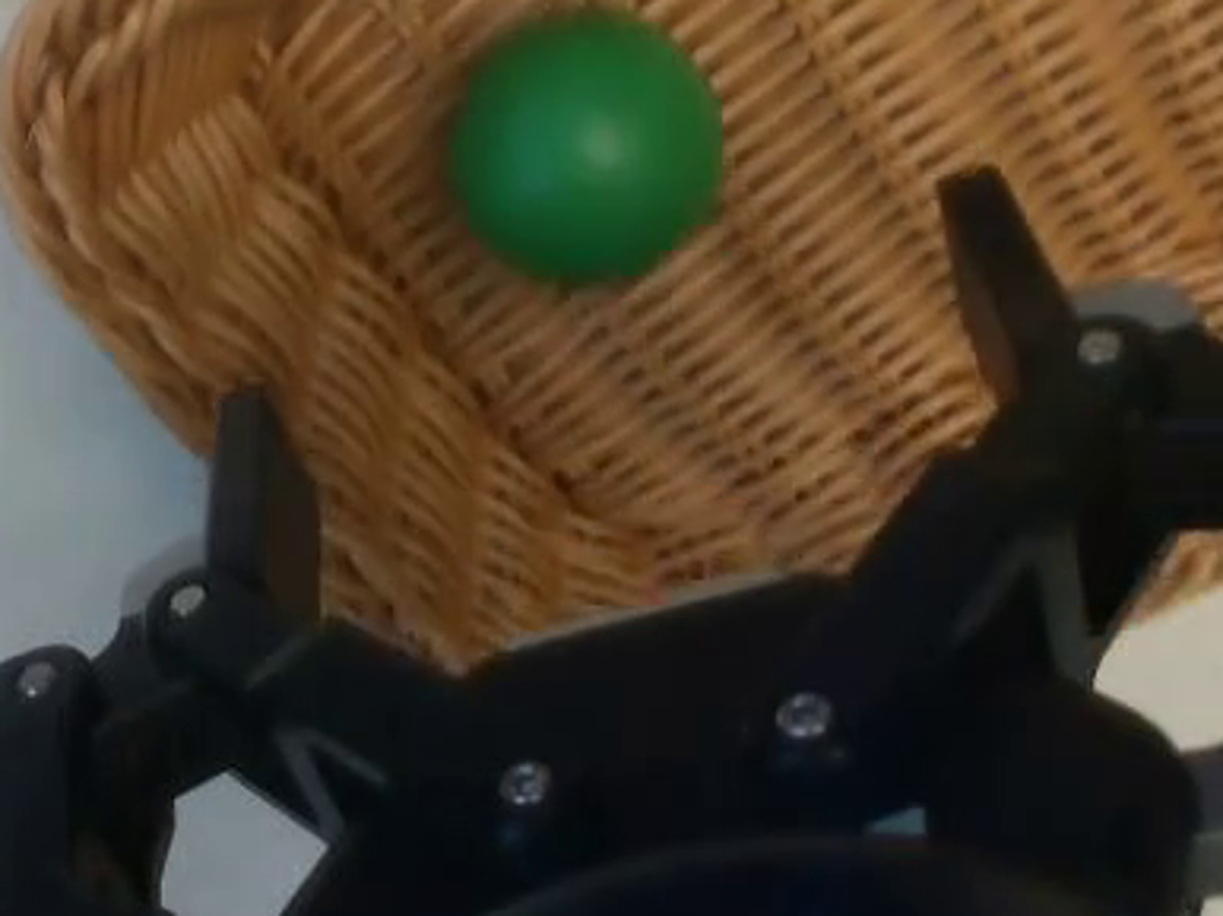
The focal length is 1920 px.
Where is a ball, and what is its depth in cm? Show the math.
Pixel: (587, 147)
Edges: (584, 11), (584, 286)
Span in pixels = 286 - 11 = 275 px
Real span: about 4.4 cm
Distance from the camera = focal length * real span / span in pixels = 1920 * 4.4 / 275 = 30.7 cm
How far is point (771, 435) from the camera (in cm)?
36.2
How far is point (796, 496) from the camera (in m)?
0.36
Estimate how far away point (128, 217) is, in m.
0.30
